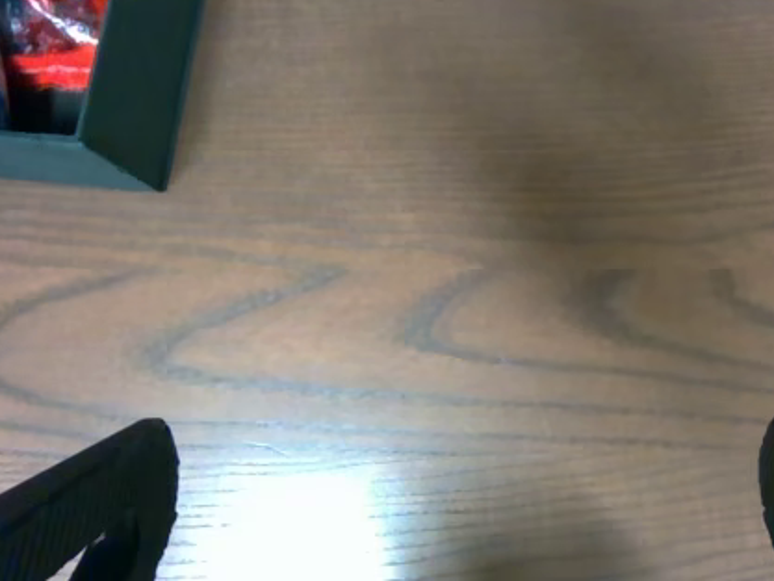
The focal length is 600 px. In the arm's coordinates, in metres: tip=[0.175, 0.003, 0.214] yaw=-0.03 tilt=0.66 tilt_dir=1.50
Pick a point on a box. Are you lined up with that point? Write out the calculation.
Box: pixel (116, 154)
Spot straight below the gripper: (447, 410)
Gap right in the picture ≈ -0.158 m
Gap up in the picture ≈ 0.117 m
Picture right, in the arm's axes = (cos(yaw), sin(yaw)) = (cos(-0.03), sin(-0.03)) = (1.000, -0.030)
Picture up, in the arm's axes = (-sin(yaw), cos(yaw)) = (0.030, 1.000)
Move = gap right × picture right + gap up × picture up = -0.158 × (1.000, -0.030) + 0.117 × (0.030, 1.000) = (-0.154, 0.122) m
Target = tip + move = (0.175, 0.003) + (-0.154, 0.122) = (0.021, 0.125) m
Length of the move = √((-0.154)² + 0.122²) = 0.196 m
Lined up (within 0.02 m)? 0.196 ≥ 0.02, so no
